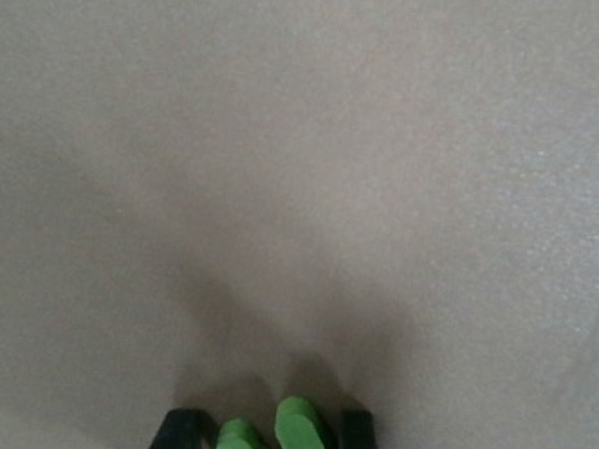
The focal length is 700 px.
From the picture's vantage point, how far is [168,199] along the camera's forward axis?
0.479 ft

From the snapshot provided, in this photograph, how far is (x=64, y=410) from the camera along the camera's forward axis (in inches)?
6.20

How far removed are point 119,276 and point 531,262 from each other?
0.087 m

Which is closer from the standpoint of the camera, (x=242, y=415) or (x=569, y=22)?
(x=569, y=22)

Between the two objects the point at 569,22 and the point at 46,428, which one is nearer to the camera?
the point at 569,22

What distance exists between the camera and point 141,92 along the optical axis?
0.141 meters

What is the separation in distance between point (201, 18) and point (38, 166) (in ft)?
0.150

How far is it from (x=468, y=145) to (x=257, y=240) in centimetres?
4.8

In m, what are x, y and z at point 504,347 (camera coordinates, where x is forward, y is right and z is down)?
(0.149, 0.044, 0.026)

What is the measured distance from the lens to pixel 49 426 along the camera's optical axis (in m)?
0.159

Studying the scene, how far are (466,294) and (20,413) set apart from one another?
0.102 meters

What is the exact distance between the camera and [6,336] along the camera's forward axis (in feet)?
0.506

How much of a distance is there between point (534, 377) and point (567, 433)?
1.5 centimetres

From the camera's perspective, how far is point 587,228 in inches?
5.63

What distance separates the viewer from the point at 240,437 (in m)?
0.150

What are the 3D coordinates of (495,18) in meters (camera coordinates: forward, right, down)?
(0.135, 0.038, -0.040)

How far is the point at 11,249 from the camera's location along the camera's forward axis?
150mm

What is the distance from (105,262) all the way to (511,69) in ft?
0.304

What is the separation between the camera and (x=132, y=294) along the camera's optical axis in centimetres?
15.1

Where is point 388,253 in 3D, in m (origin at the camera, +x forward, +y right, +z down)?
(0.146, 0.019, 0.006)
